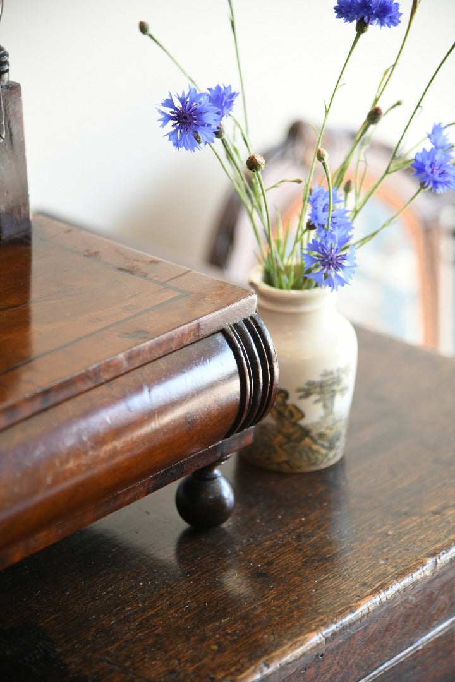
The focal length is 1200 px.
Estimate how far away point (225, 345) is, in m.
0.66
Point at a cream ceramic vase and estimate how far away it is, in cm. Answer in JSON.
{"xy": [306, 378], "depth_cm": 74.6}
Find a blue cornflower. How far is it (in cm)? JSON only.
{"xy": [190, 119], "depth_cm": 65.8}
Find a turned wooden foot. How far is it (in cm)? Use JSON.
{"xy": [205, 497], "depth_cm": 70.6}
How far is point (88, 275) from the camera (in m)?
0.69
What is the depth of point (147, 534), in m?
0.72
